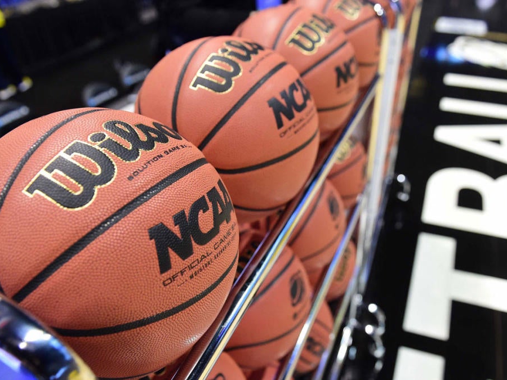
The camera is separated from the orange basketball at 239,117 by 66.1 cm.
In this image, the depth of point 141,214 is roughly 46.1 cm.
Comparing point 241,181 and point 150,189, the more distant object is point 241,181.
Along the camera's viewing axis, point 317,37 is 87.3 cm out.
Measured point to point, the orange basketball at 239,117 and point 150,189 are 21.6 cm apart.
